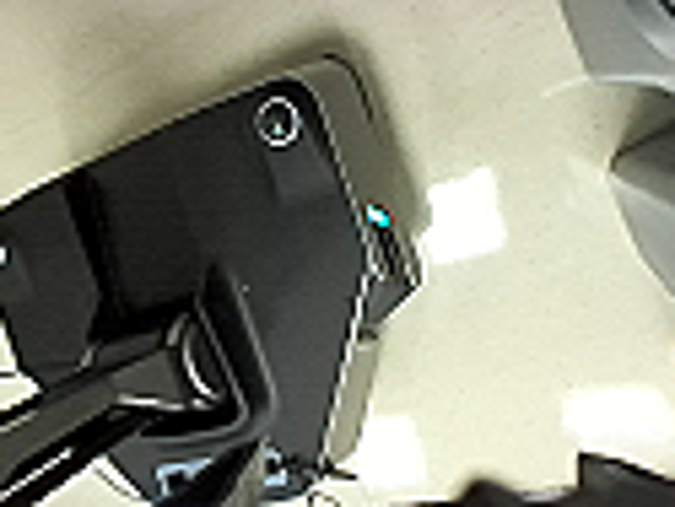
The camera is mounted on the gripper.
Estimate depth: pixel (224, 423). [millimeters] 652 millimeters, roughly.
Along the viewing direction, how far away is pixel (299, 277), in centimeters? Depth: 61.0 centimeters.
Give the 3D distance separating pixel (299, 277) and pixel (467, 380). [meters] Around 0.460 meters.
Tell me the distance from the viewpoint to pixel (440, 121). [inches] Around 31.1 inches.
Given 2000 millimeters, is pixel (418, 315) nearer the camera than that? Yep
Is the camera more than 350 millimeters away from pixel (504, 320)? Yep
